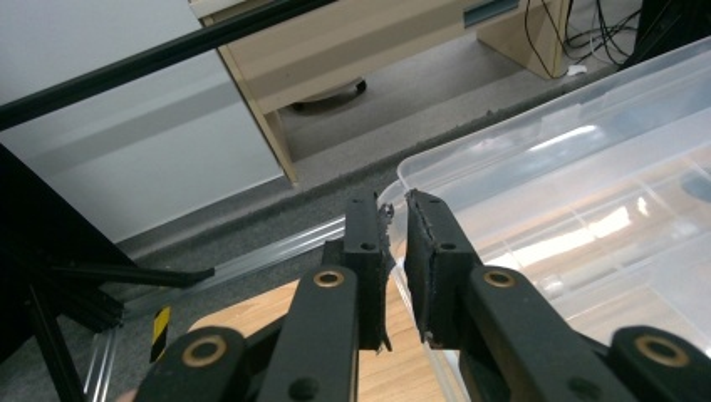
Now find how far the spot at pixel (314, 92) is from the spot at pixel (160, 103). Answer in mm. 483 millimeters
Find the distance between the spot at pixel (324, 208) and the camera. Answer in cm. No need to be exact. 132 centimeters
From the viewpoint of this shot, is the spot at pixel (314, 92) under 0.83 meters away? no
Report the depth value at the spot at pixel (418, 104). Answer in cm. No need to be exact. 160 centimeters
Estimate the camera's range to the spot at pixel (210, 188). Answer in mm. 1331 millimeters
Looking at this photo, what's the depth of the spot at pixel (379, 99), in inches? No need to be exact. 67 inches
